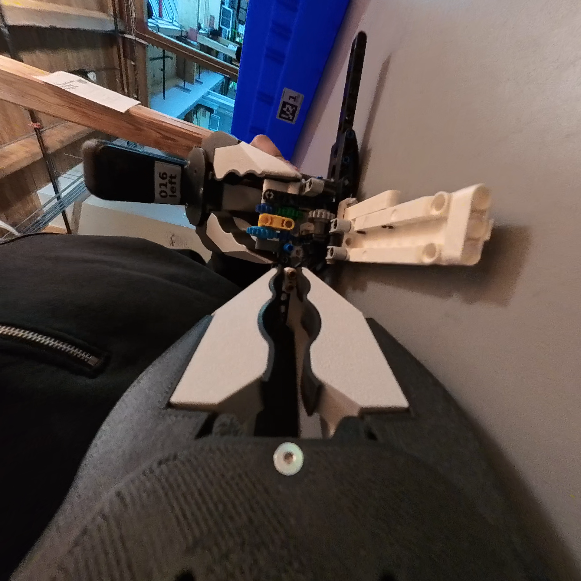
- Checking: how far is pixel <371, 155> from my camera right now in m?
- 0.16 meters
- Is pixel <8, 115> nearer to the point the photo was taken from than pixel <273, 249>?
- no
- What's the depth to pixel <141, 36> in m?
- 4.30 meters
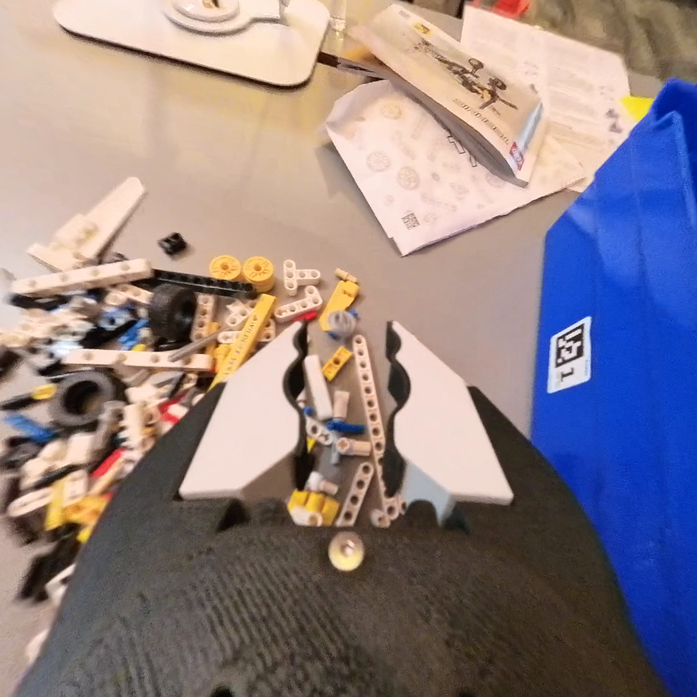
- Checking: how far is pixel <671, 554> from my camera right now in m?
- 0.09 meters
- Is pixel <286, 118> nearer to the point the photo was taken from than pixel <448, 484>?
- no
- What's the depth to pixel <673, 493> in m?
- 0.09 meters
